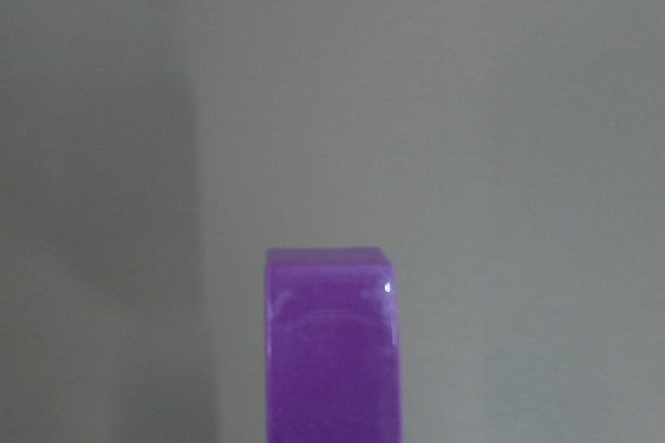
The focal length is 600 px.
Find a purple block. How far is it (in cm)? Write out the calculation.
Pixel: (335, 417)
Opposite edges: (268, 395), (400, 393)
Size in pixels = √((400 - 268)² + (395 - 393)²) = 132 px
True size ≈ 3.0 cm
Depth = focal length · true size / size in pixels = 600 · 3.0 / 132 = 13.6 cm
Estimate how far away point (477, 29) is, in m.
0.251
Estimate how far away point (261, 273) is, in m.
0.264
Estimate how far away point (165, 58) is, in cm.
24.6
